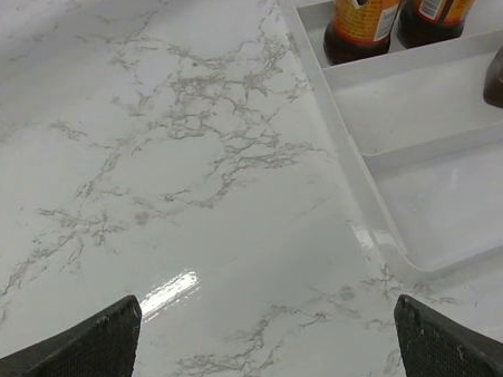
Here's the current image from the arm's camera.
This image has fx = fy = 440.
The TCP must translate sideways to align with the tray at pixel (455,176), by 17.7 centimeters right.
The yellow-capped sauce bottle at pixel (358,31) sits 33.4 centimeters from the gripper's fingertips.
I need to move sideways to line up with the small glare at pixel (180,286), and the move is 7.5 centimeters left.
The scene depth at the tray at pixel (455,176) is 40.9 centimeters.
The fingertips would draw level with the small glare at pixel (180,286) after a forward move of 13.7 centimeters.
